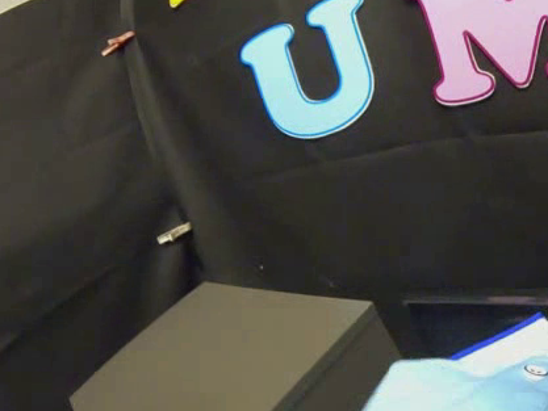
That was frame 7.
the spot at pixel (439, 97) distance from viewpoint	719mm
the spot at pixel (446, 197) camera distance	791mm
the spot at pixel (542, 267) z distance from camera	698mm
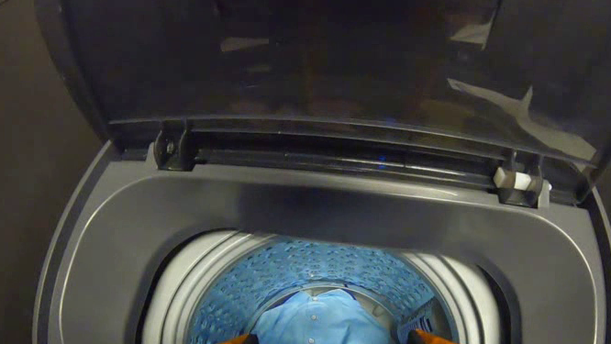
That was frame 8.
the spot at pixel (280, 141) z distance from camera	180mm
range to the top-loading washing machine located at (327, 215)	176mm
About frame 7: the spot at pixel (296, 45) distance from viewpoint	893mm
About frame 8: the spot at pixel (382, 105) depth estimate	147mm
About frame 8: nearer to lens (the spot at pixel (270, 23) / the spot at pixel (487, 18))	the spot at pixel (487, 18)
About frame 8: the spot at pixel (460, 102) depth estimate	133mm
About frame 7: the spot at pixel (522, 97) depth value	609mm
